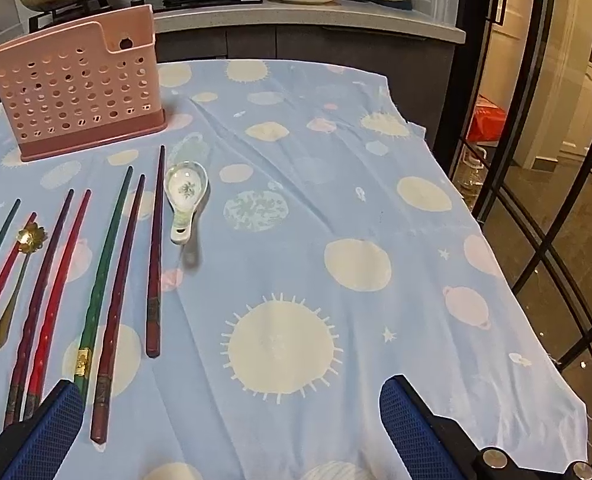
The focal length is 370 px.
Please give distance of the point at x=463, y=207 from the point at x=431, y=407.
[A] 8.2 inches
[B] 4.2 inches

A

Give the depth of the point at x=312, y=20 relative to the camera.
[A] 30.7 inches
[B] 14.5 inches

A

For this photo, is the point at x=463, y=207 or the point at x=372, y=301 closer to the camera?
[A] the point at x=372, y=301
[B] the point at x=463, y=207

A

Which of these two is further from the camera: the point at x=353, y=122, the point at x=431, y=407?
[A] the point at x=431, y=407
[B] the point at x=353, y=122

B

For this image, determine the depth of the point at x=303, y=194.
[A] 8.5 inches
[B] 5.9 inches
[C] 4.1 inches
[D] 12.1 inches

D

